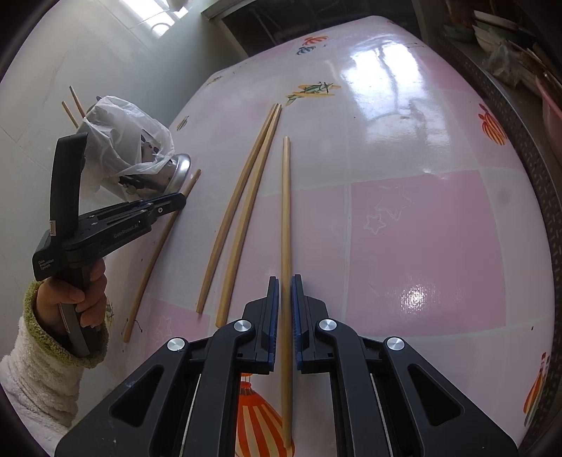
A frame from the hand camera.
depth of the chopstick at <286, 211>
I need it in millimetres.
Around 153mm.

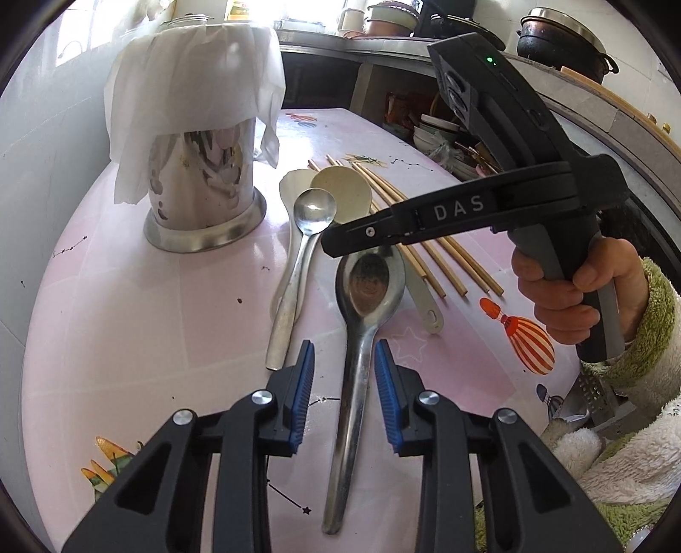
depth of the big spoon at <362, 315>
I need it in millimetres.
Around 137mm.

